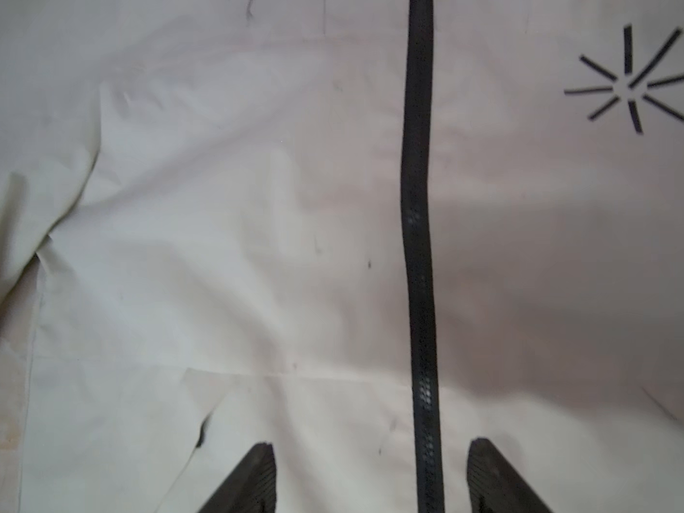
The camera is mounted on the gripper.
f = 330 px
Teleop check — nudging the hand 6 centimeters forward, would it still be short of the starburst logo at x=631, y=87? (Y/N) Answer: Y
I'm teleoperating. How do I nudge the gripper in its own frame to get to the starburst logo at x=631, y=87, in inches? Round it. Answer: 5 inches right, 4 inches up, 4 inches forward
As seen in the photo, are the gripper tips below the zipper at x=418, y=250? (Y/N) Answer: Y
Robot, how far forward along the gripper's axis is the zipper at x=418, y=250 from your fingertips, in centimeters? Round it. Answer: about 9 centimeters
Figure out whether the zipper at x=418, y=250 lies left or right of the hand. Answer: right
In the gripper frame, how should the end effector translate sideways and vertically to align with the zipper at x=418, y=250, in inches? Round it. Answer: 1 inch right, 1 inch up
